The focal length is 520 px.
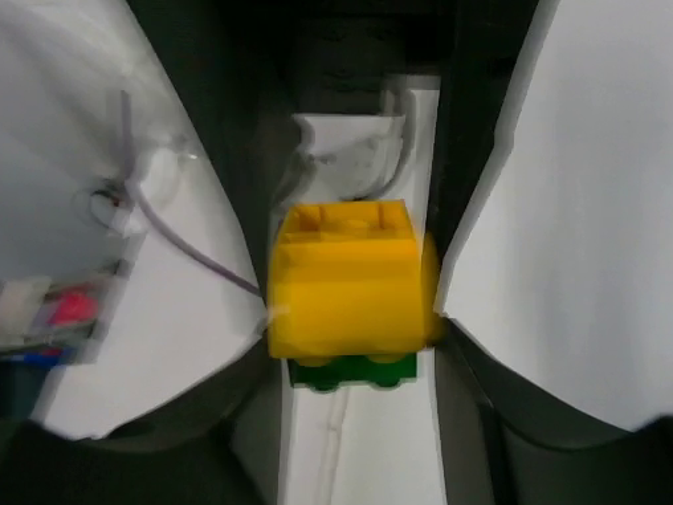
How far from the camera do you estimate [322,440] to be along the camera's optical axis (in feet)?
1.48

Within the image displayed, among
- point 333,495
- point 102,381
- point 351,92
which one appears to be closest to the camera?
point 351,92

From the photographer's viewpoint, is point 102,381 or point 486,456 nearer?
point 486,456

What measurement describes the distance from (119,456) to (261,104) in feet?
0.38

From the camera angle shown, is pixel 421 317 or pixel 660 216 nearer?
pixel 421 317

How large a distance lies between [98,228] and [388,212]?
150.7cm

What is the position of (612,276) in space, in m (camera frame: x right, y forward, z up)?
(0.194, 0.353, -0.017)

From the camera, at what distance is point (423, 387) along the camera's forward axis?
1.358ft

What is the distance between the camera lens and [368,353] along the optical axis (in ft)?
0.37

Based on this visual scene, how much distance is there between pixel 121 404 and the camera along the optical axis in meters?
0.70

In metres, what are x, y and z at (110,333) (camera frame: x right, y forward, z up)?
(-0.347, 0.826, -0.125)

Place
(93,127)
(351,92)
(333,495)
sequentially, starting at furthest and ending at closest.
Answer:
(93,127), (333,495), (351,92)

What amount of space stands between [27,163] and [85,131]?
0.643ft

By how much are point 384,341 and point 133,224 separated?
3.084 feet

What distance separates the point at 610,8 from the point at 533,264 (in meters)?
0.27

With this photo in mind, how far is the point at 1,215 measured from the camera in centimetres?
144.5

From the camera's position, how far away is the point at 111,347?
0.80 metres

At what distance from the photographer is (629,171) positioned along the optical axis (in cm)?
38.0

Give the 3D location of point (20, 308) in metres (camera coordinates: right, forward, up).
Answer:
(-0.598, 1.023, -0.106)

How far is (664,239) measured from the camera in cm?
34.1

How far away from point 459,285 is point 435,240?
0.32m

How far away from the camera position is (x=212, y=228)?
2.508 feet

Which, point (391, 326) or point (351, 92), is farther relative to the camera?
point (351, 92)
